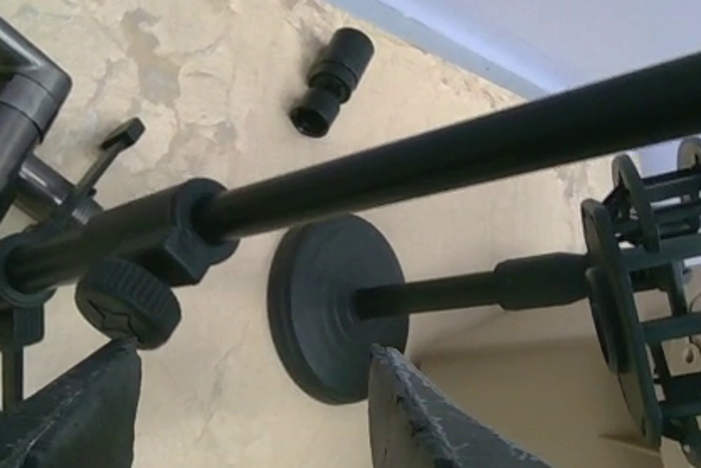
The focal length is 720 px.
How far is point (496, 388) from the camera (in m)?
0.417
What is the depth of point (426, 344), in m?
0.466
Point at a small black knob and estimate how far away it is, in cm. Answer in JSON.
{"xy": [126, 302], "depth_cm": 14.4}
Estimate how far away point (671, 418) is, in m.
0.223
